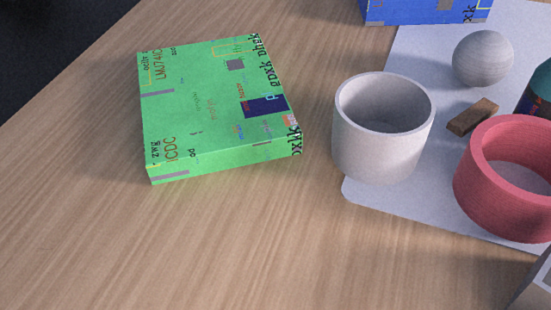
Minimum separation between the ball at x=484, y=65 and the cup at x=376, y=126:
90 mm
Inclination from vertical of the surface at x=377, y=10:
0 degrees
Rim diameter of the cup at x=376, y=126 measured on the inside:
73 mm
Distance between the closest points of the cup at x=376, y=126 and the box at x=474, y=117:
40 mm
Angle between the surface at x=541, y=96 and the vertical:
1 degree
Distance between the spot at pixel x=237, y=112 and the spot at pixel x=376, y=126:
131 mm
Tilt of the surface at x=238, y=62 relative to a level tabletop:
0 degrees
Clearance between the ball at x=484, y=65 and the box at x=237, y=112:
177 mm
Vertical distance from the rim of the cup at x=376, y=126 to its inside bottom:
54 mm
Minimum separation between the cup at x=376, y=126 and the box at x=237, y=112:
25 mm
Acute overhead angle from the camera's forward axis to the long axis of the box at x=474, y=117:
54 degrees
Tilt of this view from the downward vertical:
42 degrees
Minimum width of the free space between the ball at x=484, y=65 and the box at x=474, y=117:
13 mm
